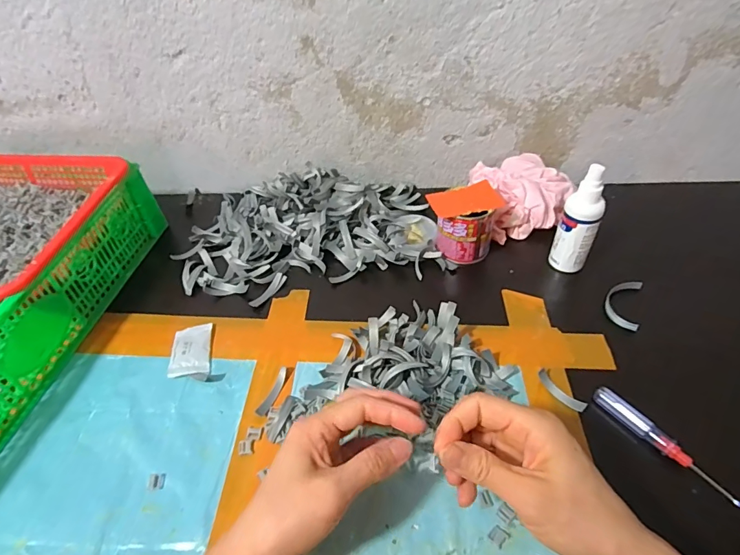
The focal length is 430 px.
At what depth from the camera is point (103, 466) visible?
1.242 feet

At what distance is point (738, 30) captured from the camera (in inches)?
19.30

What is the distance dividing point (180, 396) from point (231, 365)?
0.179ft

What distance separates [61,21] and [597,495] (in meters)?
0.722

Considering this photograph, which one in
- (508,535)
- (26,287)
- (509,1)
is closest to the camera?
(508,535)

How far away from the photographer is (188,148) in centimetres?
63.4

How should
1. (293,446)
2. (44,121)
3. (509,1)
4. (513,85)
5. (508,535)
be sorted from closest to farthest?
(293,446) < (508,535) < (509,1) < (513,85) < (44,121)

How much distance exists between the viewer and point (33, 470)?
1.244ft

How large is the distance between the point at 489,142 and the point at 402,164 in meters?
0.125

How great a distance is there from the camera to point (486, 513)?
334 mm

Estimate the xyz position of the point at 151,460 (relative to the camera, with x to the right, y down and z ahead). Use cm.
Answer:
(-19.2, 16.0, 37.9)

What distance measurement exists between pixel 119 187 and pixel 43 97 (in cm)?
20.9

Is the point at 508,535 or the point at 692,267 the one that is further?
the point at 692,267

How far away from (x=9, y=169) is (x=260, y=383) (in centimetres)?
47.6

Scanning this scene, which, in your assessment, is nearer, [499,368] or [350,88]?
[499,368]

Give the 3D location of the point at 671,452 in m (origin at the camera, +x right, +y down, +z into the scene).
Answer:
(0.244, 0.141, 0.350)

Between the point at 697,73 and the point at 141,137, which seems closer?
the point at 697,73

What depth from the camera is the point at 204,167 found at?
656mm

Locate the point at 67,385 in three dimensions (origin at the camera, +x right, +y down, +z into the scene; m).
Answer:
(-0.307, 0.109, 0.439)

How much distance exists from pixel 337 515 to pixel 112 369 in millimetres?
315

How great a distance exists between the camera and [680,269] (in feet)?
1.764

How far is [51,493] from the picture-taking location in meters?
0.365

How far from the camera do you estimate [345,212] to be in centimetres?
56.7
